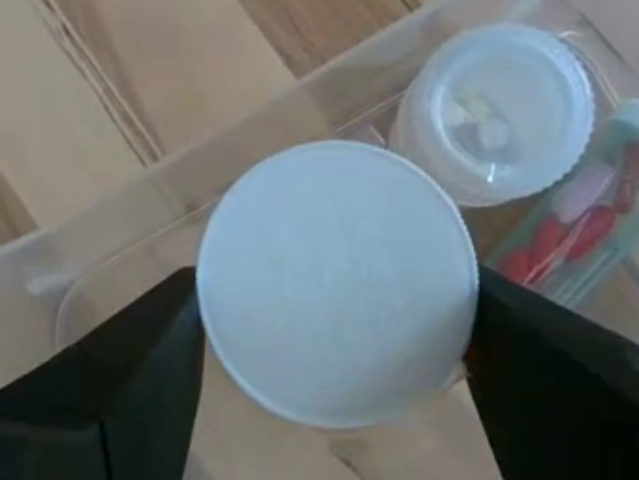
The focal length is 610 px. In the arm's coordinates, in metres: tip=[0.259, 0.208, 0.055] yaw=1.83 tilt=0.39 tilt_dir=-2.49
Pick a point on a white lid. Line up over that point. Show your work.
White lid: pixel (337, 262)
Spot straight below the gripper: (342, 289)
Error right in the picture ~ 0.000 m
Error up in the picture ~ 0.007 m
Picture right, in the arm's axes = (cos(yaw), sin(yaw)) = (cos(1.83), sin(1.83)) = (-0.256, 0.967)
Picture up, in the arm's axes = (-sin(yaw), cos(yaw)) = (-0.967, -0.256)
Move = error right * picture right + error up * picture up = 0.000 * (-0.256, 0.967) + 0.007 * (-0.967, -0.256) = (-0.007, -0.002) m
Target = tip + move = (0.259, 0.208) + (-0.007, -0.002) = (0.252, 0.206) m
Length of the move = sqrt((-0.007)**2 + (-0.002)**2) = 0.007 m
Lined up to begin with (within 0.02 m)? 0.007 < 0.02, so yes
